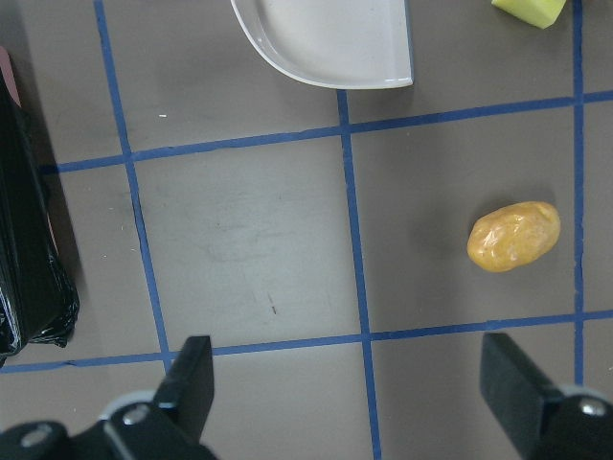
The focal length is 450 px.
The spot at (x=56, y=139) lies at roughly 49.1 cm from the camera.
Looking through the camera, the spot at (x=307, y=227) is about 49.6 cm away.
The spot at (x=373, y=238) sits 49.4 cm from the camera.
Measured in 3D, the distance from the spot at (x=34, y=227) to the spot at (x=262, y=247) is 24.2 cm.
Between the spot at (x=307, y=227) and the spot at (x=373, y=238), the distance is 7.3 cm.
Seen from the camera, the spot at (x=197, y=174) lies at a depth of 49.0 cm.
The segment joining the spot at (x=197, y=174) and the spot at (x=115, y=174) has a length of 9.3 cm.
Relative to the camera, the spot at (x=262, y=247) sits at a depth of 50.3 cm.
